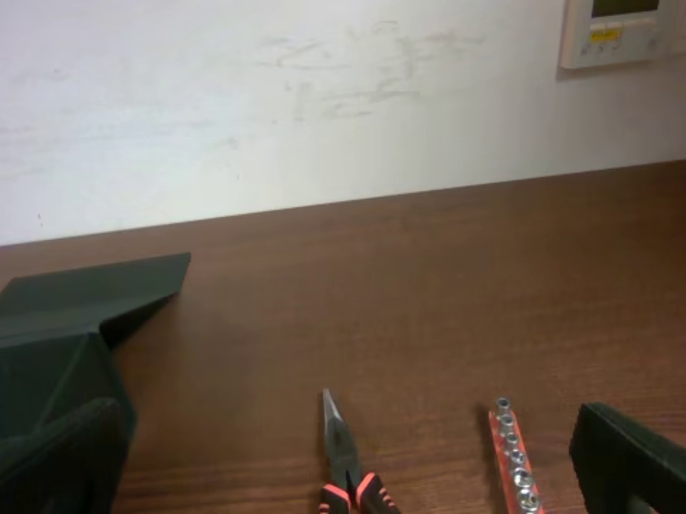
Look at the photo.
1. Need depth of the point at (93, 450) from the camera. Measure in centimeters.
I'd estimate 8.4cm.
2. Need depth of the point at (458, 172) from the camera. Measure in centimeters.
I'd estimate 64.3cm.
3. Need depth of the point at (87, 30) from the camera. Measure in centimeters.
I'd estimate 52.1cm.
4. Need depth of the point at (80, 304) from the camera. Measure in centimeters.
I'd estimate 47.1cm.
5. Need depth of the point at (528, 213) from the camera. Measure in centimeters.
I'd estimate 55.5cm.
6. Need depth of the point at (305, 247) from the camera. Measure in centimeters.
I'd estimate 53.2cm.
